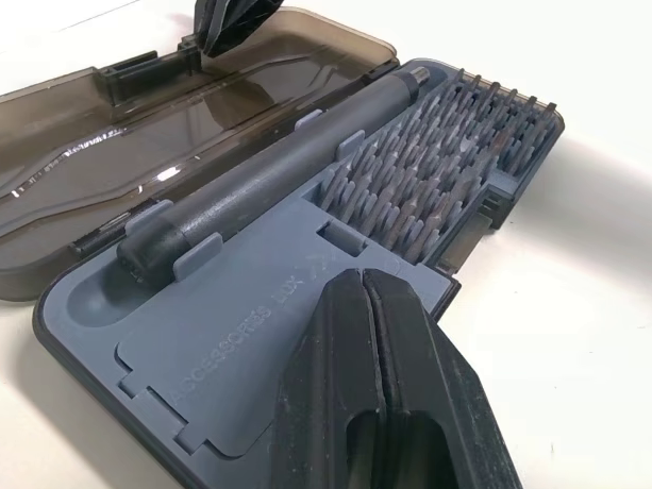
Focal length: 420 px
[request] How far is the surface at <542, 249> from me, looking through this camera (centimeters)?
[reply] Approximately 15.9 cm.
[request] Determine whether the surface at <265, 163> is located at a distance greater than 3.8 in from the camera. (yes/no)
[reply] Yes
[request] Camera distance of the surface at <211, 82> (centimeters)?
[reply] Maybe 21.0 cm.
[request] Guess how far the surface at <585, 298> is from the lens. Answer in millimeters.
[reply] The camera is 147 mm from the surface at <585, 298>.
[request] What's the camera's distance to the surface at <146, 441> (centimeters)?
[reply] It's 9.5 cm away.
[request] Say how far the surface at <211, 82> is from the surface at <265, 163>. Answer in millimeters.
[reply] Around 88 mm, point to point.
